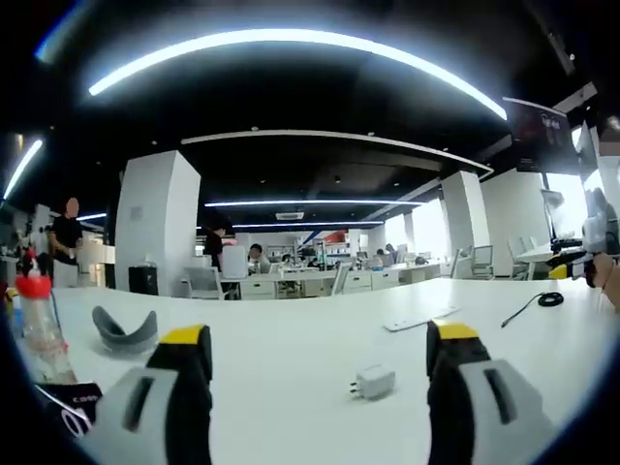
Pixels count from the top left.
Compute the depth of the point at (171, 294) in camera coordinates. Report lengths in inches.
83.0 in
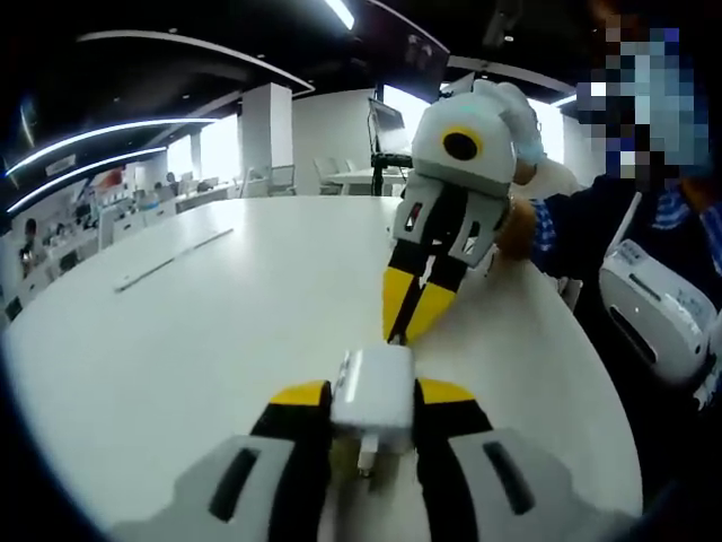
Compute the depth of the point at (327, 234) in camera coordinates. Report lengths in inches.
16.0 in
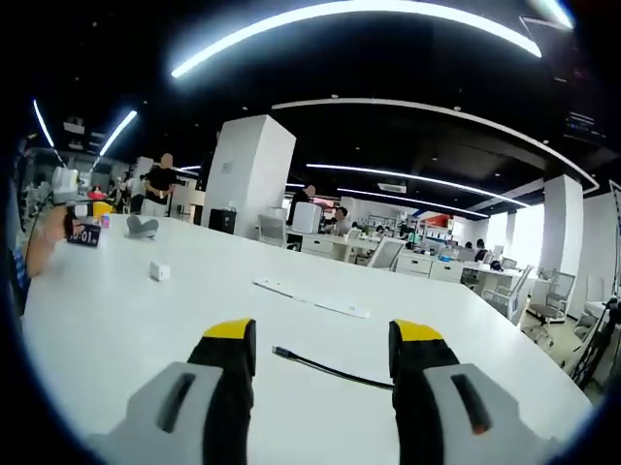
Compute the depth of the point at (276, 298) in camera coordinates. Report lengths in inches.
17.1 in
